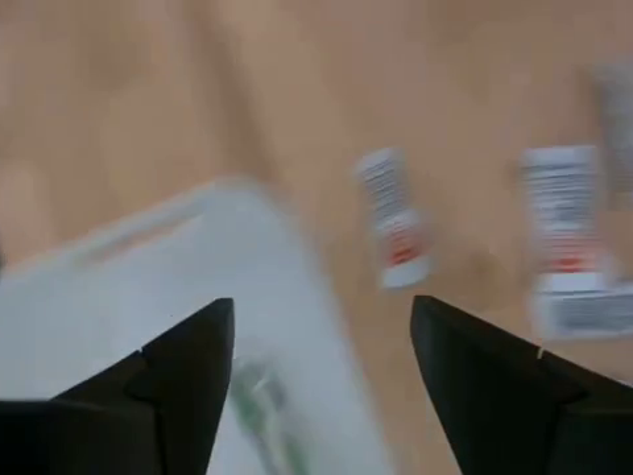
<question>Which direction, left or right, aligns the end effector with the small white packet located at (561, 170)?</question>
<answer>Right.</answer>
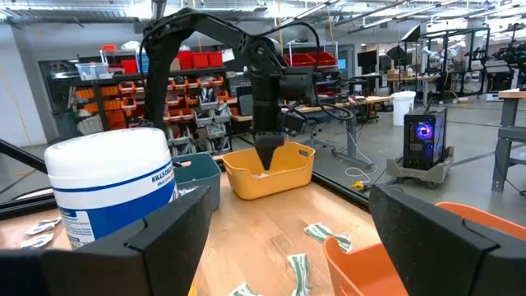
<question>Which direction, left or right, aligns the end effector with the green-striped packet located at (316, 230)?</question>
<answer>Right.</answer>
